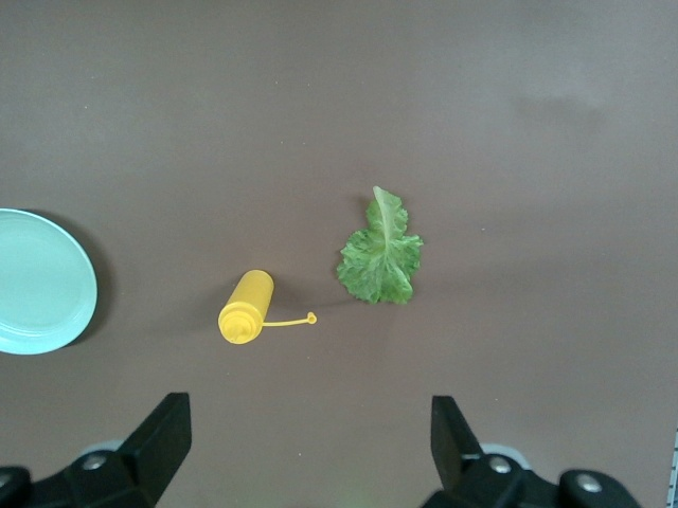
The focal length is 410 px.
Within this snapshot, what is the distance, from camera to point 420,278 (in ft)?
1.956

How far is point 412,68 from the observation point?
525 millimetres

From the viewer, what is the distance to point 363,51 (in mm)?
515

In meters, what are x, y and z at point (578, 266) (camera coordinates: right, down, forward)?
(0.355, 0.016, 0.610)

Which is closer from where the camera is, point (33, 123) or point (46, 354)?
point (33, 123)

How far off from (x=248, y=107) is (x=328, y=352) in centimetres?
36.1

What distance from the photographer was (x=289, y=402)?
0.628 m

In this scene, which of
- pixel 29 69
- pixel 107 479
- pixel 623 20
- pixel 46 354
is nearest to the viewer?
pixel 107 479

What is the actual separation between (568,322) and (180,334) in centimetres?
58.5

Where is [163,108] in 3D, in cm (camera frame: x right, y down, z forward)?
(-22.4, -18.5, 51.3)

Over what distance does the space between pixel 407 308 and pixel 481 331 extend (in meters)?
0.124

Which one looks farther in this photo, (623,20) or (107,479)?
(623,20)

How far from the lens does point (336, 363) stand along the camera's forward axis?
2.026ft

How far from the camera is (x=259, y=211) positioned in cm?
55.3

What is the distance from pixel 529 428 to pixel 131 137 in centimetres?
74.1

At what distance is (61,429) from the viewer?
1.997 feet

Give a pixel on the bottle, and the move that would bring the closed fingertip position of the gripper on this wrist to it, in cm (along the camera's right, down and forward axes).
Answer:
(246, 307), offset (-9.1, -0.4, 27.3)

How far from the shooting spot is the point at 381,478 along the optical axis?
677mm
